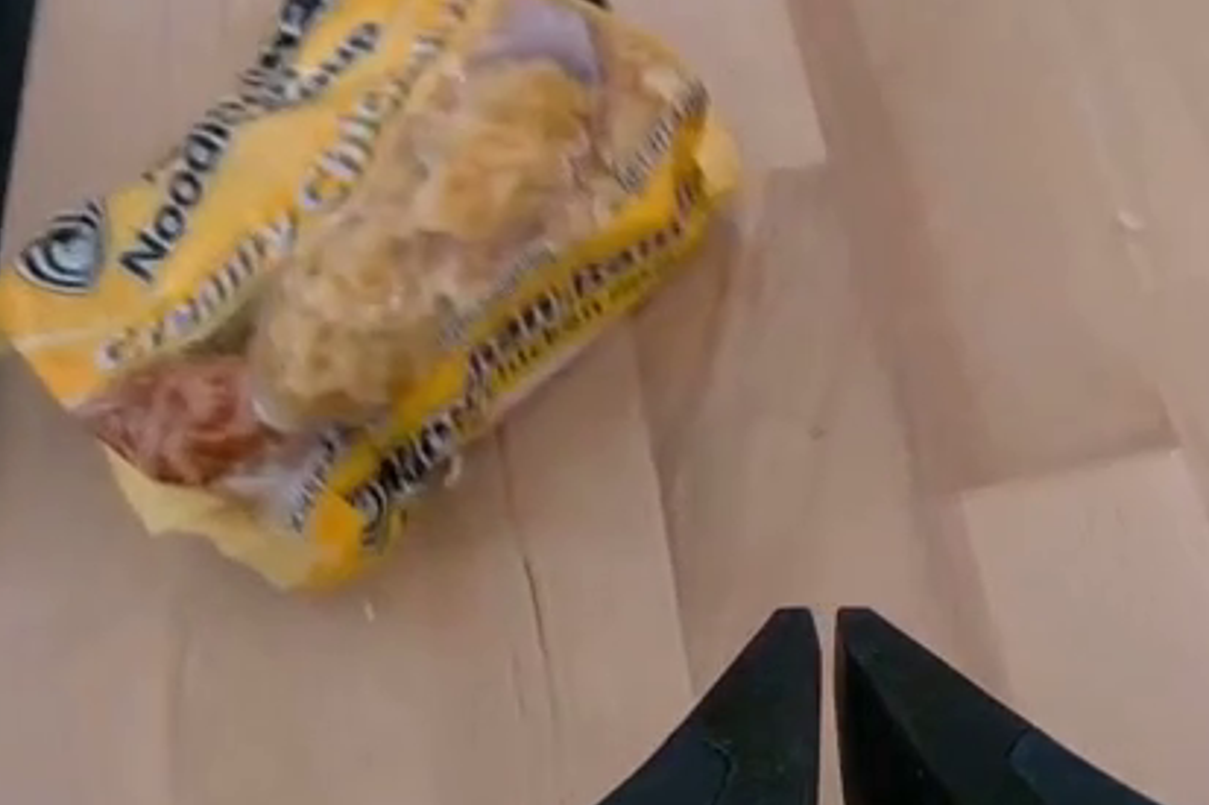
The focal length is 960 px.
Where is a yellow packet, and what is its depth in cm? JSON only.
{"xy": [291, 314], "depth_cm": 15.7}
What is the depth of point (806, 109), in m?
0.206
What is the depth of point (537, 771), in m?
0.162
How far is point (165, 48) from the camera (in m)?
0.242
